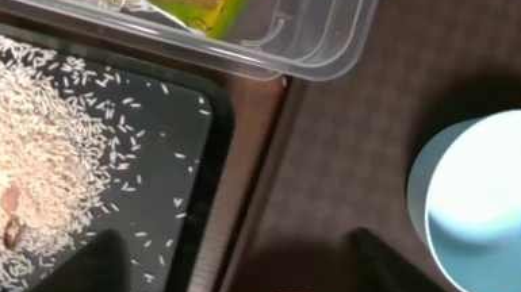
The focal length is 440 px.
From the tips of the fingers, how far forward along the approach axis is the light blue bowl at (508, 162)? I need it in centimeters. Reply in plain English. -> In the pointing direction, the distance still to close between the jaws and the light blue bowl at (508, 162) is 18.8 cm.
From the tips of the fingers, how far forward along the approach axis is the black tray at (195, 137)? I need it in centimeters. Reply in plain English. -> In the pointing direction, the distance still to close between the jaws and the black tray at (195, 137) is 17.8 cm.
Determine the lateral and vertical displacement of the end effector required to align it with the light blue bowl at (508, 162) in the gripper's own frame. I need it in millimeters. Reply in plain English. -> To center the light blue bowl at (508, 162) on the tool axis, the gripper moves 197 mm right and 106 mm down.
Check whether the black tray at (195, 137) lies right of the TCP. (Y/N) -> N
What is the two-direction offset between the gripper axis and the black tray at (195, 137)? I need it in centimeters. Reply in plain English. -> The alignment correction needed for the black tray at (195, 137) in the end effector's frame is 2.3 cm left and 7.9 cm down.
